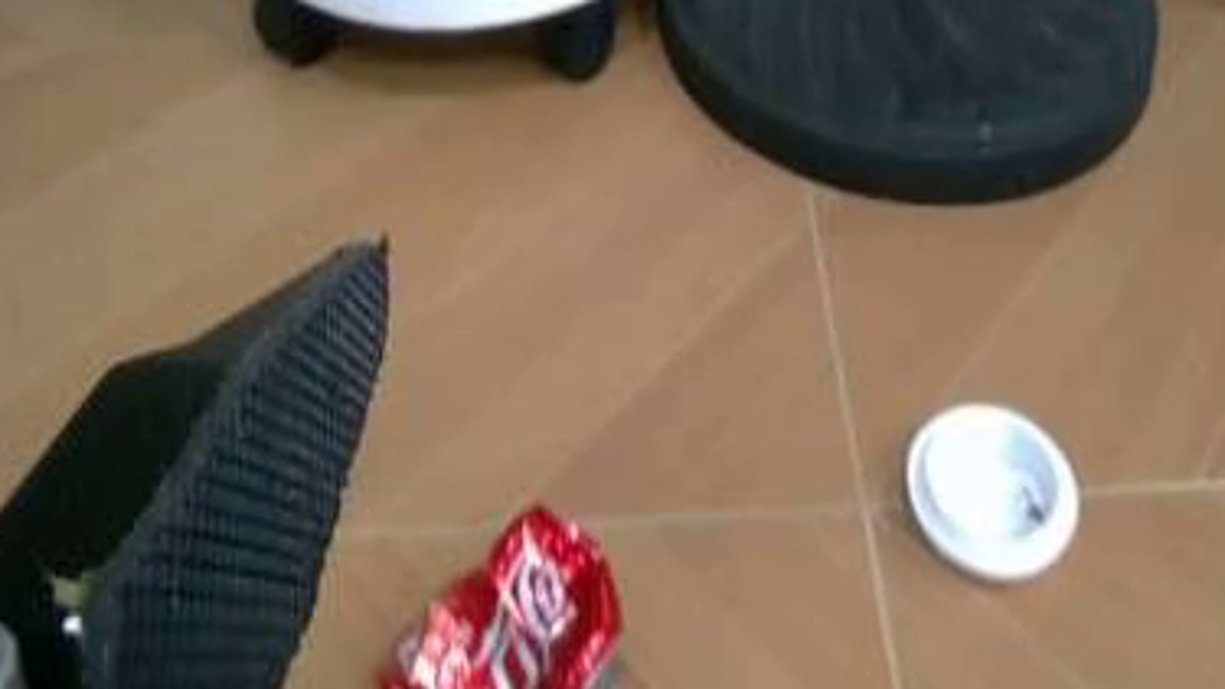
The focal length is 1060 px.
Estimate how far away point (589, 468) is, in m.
0.607
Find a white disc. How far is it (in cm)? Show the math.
Pixel: (997, 484)
Endpoints: (906, 493), (1079, 493)
Apparent size = 1079 - 906 = 173 px
Actual size ≈ 9.4 cm
Depth = focal length * actual size / apparent size = 1060 * 9.4 / 173 = 57.6 cm
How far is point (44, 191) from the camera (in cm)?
75.0
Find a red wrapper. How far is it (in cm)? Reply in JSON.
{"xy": [507, 667], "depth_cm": 49.0}
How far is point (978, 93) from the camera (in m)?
0.772
